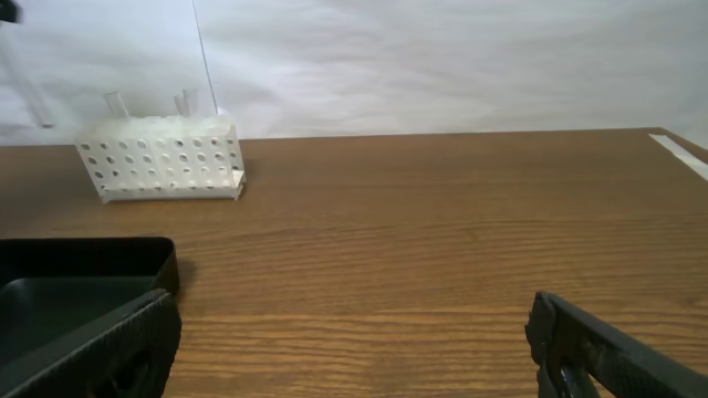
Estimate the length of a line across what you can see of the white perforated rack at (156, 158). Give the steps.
Physical span ≈ 18.7 cm
Edge pixels: (78, 148), (238, 144)
Apparent span = √((238 − 78)² + (148 − 144)²) = 160 px
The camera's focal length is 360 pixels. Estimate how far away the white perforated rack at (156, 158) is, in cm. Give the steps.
Depth = focal length × physical span / apparent span = 360 × 18.7 / 160 = 42.1 cm
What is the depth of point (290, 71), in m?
0.566
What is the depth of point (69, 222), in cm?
42.9
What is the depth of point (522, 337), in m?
0.282
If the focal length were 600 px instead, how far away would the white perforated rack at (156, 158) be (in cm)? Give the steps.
Depth = focal length × physical span / apparent span = 600 × 18.7 / 160 = 70.1 cm
